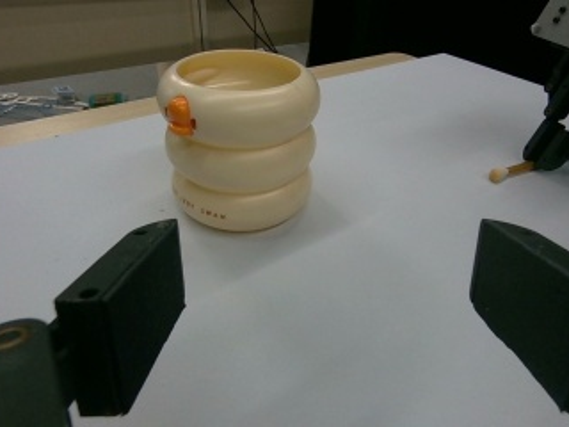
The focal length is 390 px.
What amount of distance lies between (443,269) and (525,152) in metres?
0.20

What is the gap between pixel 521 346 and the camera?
83 millimetres

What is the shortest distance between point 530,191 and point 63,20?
1555 mm

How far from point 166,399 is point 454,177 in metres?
0.29

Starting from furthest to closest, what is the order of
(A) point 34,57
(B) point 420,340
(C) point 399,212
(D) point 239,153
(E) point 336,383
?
(A) point 34,57 → (C) point 399,212 → (D) point 239,153 → (B) point 420,340 → (E) point 336,383

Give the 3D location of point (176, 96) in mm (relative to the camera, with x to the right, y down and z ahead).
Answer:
(-60, -66, 219)

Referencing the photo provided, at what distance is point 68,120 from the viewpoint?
0.45 m

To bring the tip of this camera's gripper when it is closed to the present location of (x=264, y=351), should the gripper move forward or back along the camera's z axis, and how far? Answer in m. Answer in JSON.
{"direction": "forward", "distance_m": 0.087}

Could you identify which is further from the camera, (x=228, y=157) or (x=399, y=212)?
(x=399, y=212)

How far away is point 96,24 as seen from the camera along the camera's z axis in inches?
55.48

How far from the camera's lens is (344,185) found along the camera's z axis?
32.4 cm

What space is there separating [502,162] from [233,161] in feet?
0.91

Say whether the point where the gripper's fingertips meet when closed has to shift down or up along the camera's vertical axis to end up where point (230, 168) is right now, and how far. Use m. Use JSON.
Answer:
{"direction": "up", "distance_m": 0.035}

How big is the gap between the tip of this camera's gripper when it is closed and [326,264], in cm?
14.1

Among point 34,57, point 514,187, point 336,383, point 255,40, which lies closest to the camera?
point 336,383

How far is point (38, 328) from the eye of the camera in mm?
63

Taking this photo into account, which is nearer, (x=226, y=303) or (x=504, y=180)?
(x=226, y=303)

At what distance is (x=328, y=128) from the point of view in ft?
1.34

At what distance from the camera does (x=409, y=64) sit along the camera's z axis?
59.9 cm

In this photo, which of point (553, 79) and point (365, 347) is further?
point (553, 79)

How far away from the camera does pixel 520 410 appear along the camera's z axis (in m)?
0.18

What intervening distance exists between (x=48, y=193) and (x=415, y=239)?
278mm

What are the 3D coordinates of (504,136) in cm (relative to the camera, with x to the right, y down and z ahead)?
(24.0, -8.5, 41.2)

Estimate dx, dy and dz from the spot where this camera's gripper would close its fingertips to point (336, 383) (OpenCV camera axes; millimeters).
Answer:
(12, 76, 75)

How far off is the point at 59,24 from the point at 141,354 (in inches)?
64.00

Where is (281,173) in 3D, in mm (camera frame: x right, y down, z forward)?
(-2, -25, 246)

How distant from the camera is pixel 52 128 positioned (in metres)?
0.43
